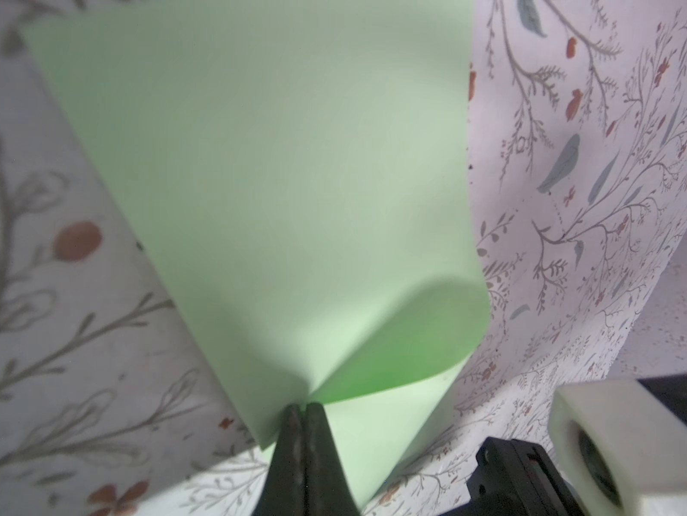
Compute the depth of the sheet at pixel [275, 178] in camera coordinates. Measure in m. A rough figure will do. 0.06 m
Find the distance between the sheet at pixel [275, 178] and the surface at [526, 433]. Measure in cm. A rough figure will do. 38 cm
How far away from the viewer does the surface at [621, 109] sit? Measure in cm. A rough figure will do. 17 cm
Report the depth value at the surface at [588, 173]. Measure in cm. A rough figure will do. 17 cm
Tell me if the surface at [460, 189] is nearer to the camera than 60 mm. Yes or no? no
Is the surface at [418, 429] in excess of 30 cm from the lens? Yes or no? no
